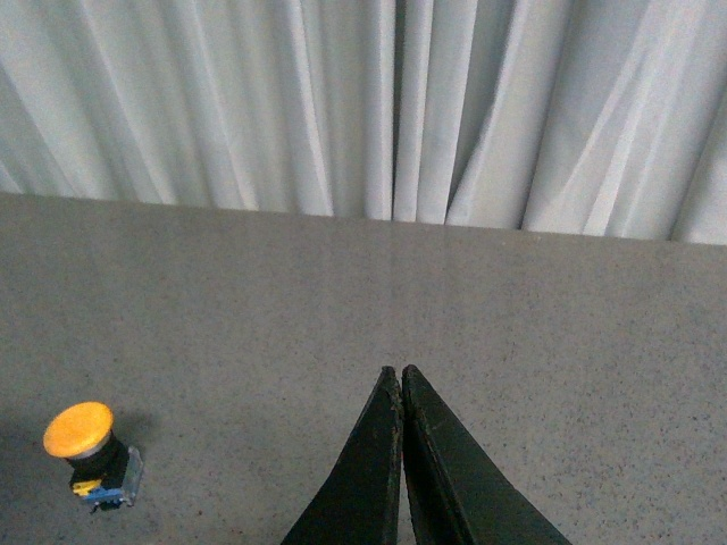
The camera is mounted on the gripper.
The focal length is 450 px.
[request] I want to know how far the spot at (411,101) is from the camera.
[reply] Close to 52.7 centimetres.
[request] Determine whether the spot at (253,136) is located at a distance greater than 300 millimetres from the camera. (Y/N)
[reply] Y
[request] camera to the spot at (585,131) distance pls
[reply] I'd estimate 49.4 centimetres.
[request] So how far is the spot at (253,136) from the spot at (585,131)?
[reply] Looks like 42.5 centimetres.
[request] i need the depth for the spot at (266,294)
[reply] Around 50.4 centimetres.
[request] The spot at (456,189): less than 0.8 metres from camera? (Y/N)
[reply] Y
